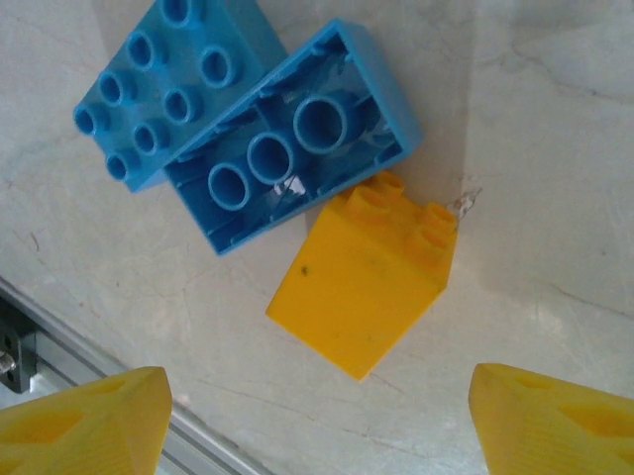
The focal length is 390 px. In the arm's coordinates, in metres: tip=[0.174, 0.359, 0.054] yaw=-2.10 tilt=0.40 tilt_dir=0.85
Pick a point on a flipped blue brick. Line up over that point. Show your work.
Flipped blue brick: at (292, 148)
Spot straight below the gripper: (333, 358)
Offset right in the image ≈ -0.013 m
Offset up in the image ≈ 0.052 m
Image right, in the arm's axes = (cos(yaw), sin(yaw)) = (cos(-2.10), sin(-2.10)) = (-0.505, -0.863)
Image up, in the arm's axes = (-sin(yaw), cos(yaw)) = (0.863, -0.505)
Move = offset right × image right + offset up × image up = -0.013 × (-0.505, -0.863) + 0.052 × (0.863, -0.505) = (0.051, -0.015) m
New position = tip + move = (0.174, 0.359) + (0.051, -0.015) = (0.225, 0.344) m
Distance to move = √(0.051² + (-0.015)²) = 0.053 m
Lined up to begin with (within 0.02 m)? 0.053 ≥ 0.02, so no
